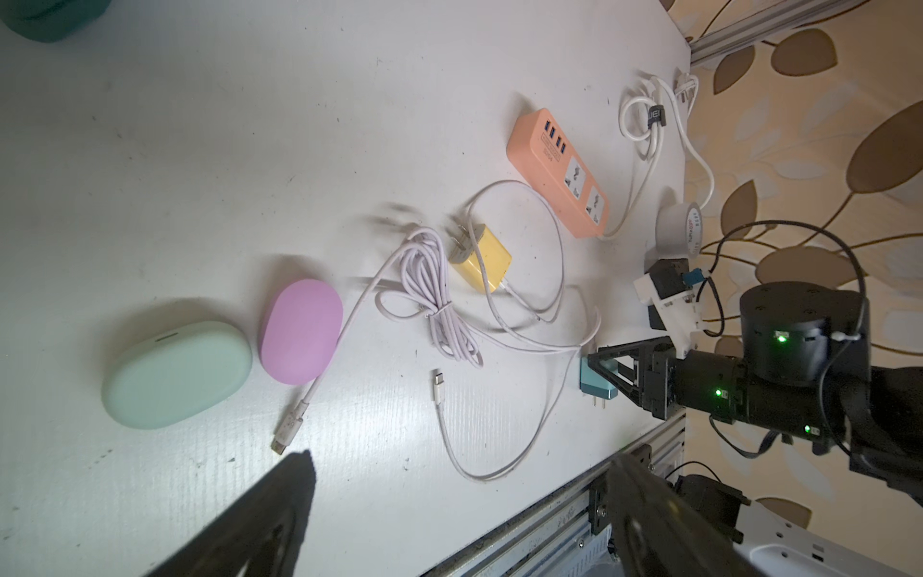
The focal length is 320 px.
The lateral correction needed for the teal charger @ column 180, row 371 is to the left.
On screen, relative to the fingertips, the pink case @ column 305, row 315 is higher.
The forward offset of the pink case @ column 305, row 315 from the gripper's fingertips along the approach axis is 100mm.
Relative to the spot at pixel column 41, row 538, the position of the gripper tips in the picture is higher.
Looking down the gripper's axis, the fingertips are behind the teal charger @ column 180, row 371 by 58mm.
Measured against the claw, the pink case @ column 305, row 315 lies left.
